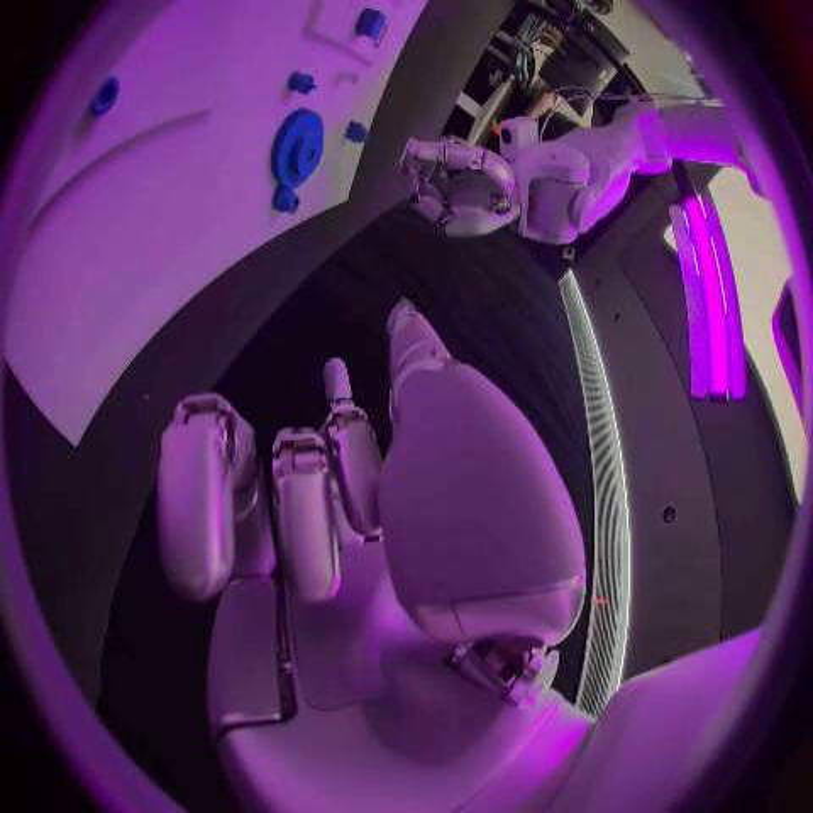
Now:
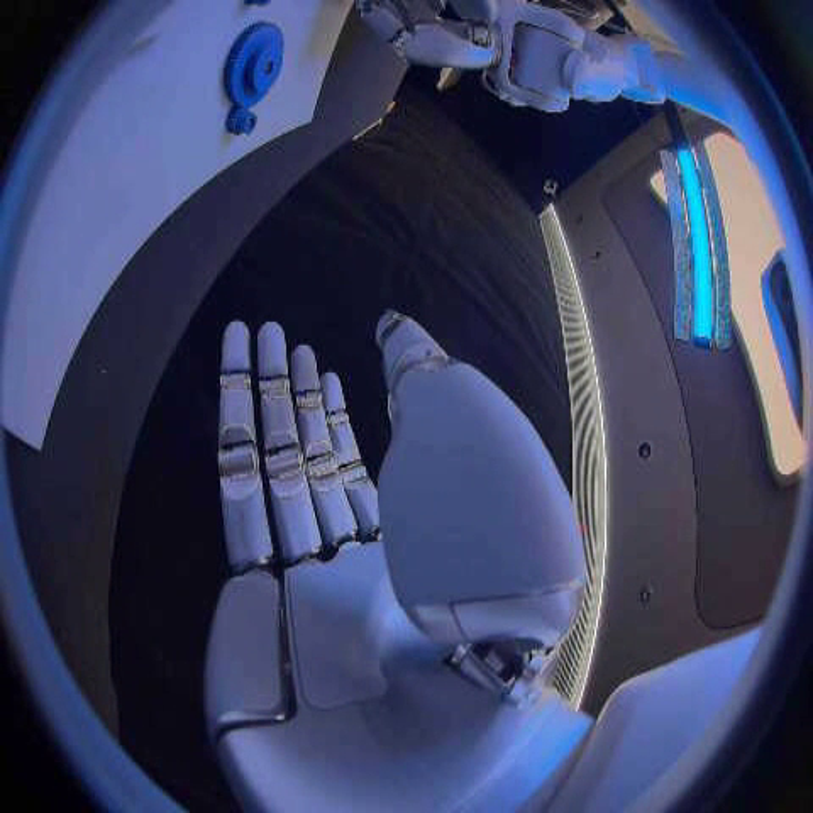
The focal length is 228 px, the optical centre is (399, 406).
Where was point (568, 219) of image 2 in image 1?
[586, 283]
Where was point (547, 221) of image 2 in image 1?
[567, 286]
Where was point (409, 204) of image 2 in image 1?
[435, 274]
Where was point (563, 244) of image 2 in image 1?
[582, 310]
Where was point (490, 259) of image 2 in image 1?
[512, 329]
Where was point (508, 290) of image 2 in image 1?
[530, 359]
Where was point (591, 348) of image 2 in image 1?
[613, 414]
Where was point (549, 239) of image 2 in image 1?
[569, 306]
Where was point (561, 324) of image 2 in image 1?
[583, 393]
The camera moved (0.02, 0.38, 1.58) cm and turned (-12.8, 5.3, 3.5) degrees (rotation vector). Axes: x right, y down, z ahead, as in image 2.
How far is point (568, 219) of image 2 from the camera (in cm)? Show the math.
In image 1: (586, 283)
Lens distortion: too large to triangulate
Depth by eye ~ 159.4 cm
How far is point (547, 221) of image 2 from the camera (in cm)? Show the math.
In image 1: (567, 286)
Lens distortion: too large to triangulate
Depth by eye ~ 180.3 cm
